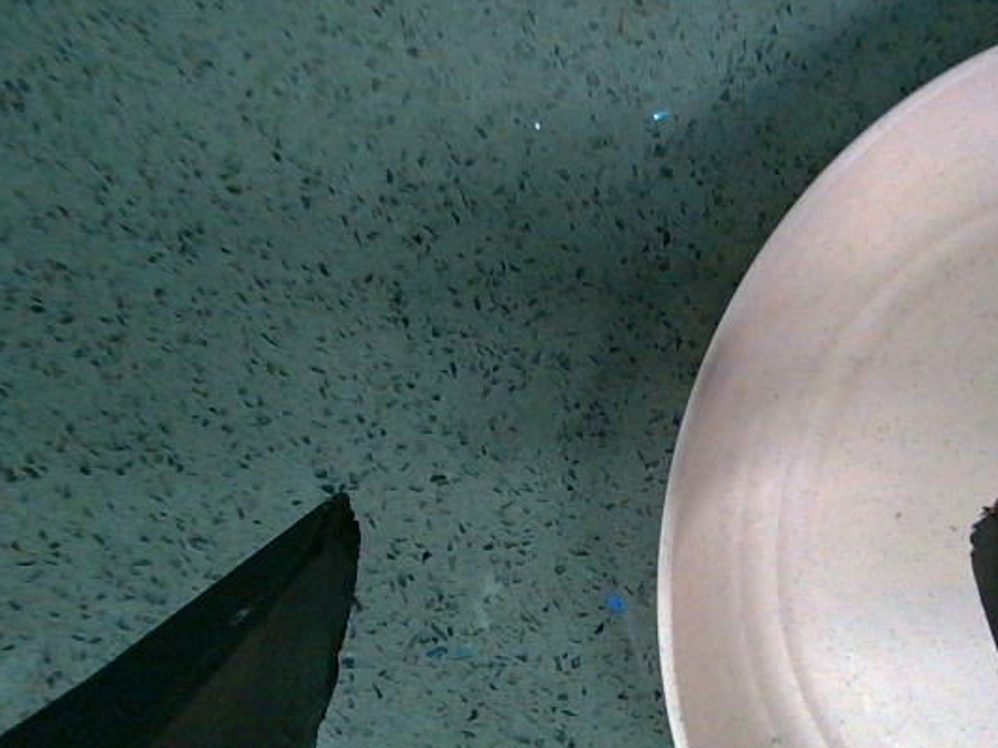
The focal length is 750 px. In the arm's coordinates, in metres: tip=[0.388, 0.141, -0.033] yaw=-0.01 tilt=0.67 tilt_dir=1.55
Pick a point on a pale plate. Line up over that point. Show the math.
Pale plate: at (963, 326)
Going straight down, the gripper lands at: (631, 507)
Offset right in the picture: about 0.072 m
Offset up in the picture: about 0.041 m
Picture right, in the arm's axes = (cos(yaw), sin(yaw)) = (cos(-0.01), sin(-0.01)) = (1.000, -0.010)
Picture up, in the arm's axes = (-sin(yaw), cos(yaw)) = (0.010, 1.000)
Move = offset right * picture right + offset up * picture up = 0.072 * (1.000, -0.010) + 0.041 * (0.010, 1.000) = (0.072, 0.040) m
Target = tip + move = (0.388, 0.141) + (0.072, 0.040) = (0.460, 0.181) m
Length of the move = sqrt(0.072^2 + 0.040^2) = 0.082 m
Lined up to begin with (within 0.02 m)? 0.082 >= 0.02, so no
